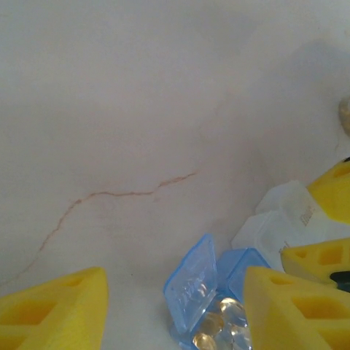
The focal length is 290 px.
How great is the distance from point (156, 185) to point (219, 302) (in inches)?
2.55

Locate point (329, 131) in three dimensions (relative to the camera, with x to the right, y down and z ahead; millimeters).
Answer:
(134, -38, 250)

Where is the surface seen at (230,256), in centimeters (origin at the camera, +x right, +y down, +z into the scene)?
(2.9, 4.3, 15.2)

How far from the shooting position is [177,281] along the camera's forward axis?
0.433ft

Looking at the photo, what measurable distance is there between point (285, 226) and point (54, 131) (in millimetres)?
132

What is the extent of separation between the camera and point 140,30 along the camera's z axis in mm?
176

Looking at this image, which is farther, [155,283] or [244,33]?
[244,33]

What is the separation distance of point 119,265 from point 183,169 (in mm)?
63

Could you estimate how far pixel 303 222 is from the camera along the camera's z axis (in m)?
0.169

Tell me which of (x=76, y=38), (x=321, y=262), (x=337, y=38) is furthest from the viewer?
(x=337, y=38)

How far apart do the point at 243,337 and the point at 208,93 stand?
142 millimetres

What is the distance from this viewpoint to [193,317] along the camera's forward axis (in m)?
0.128

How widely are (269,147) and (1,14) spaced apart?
0.176m

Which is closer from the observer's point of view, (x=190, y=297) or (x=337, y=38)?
(x=190, y=297)

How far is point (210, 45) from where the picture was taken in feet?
0.667

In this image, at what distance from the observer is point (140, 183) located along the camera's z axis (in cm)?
14.9

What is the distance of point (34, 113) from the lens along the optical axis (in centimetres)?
13.2

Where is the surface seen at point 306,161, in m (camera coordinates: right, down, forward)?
(0.102, -0.010, 0.222)

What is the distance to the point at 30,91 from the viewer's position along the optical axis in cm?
13.3

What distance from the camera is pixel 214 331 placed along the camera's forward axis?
129mm

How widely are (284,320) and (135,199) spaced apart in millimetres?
96

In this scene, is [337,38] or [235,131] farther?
[337,38]

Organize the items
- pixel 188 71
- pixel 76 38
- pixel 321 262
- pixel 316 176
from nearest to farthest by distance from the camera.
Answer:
pixel 321 262 → pixel 76 38 → pixel 188 71 → pixel 316 176
